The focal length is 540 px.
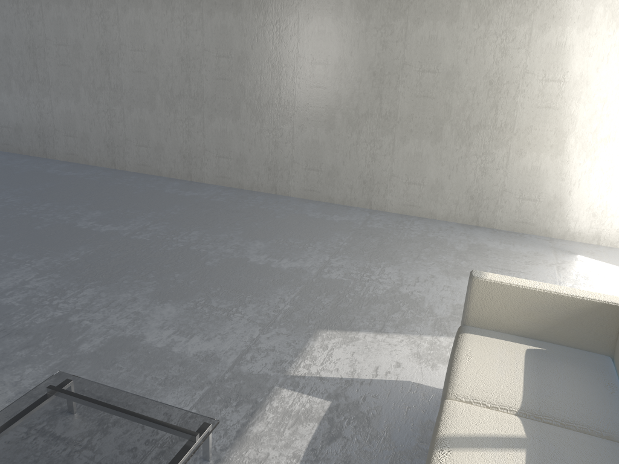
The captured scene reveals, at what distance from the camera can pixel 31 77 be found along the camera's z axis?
6158mm

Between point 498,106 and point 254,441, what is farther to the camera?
point 498,106

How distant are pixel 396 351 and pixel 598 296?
1015 mm

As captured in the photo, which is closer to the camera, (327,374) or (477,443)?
(477,443)

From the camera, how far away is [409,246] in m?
4.28

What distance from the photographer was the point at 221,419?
2.22m

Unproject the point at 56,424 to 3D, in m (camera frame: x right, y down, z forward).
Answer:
(-0.88, 0.67, 1.86)

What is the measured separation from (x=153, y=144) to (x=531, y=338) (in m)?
4.67

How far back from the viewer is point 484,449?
1592mm

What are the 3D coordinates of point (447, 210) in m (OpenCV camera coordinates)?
(1.27, -0.20, 4.94)

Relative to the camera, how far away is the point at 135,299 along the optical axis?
3.16 m

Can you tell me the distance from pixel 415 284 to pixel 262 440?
5.87 ft

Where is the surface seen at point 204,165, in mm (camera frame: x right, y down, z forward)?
(-1122, -711, 5702)

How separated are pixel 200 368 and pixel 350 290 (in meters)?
1.22

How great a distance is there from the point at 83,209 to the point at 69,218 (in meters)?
0.24

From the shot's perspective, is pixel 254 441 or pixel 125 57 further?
pixel 125 57

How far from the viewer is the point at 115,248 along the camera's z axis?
3.89 metres

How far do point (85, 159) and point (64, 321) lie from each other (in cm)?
383

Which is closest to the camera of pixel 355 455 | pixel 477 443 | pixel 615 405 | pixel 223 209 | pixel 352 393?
pixel 477 443

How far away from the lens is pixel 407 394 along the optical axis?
2.45m

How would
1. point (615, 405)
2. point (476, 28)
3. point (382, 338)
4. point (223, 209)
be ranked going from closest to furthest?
point (615, 405)
point (382, 338)
point (476, 28)
point (223, 209)

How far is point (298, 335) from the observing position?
2889 mm

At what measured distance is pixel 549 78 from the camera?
4332 mm
